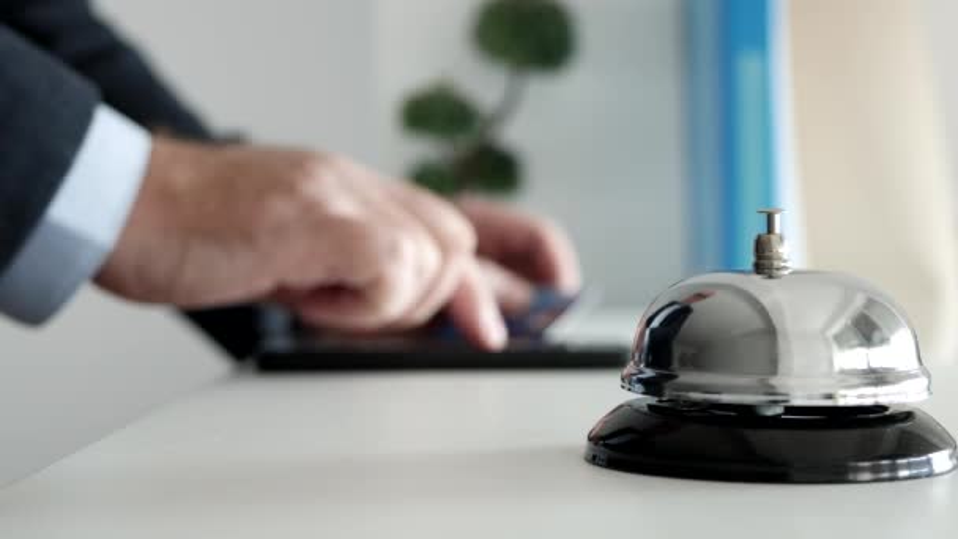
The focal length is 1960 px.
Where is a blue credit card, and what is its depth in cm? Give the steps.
Location: (523, 319)
Edge pixels: (434, 336), (575, 301)
Size in the image = sqrt((575 - 434)^2 + (336 - 301)^2) = 145 px
Actual size ≈ 7.5 cm
Depth = focal length * actual size / size in the image = 1960 * 7.5 / 145 = 101.4 cm
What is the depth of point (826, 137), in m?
1.007
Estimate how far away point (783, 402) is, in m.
0.546
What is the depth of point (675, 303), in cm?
57.2
